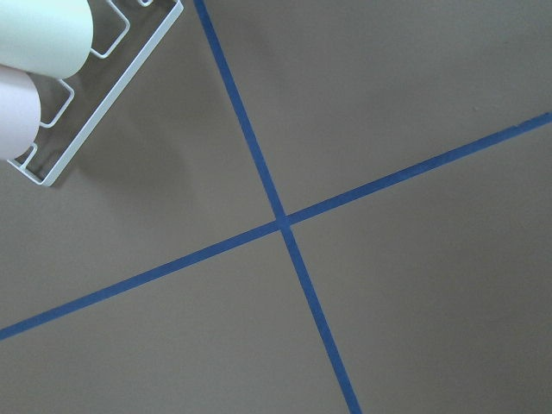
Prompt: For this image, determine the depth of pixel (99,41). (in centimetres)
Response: Roughly 39.7 centimetres

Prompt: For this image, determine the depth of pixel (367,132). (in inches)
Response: Roughly 14.8 inches

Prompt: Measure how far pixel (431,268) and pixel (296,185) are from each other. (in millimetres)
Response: Roughly 144 millimetres

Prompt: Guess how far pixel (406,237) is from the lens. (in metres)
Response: Roughly 0.366 metres

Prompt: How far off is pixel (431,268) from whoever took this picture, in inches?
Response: Roughly 14.3 inches

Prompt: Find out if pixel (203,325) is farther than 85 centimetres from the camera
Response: No

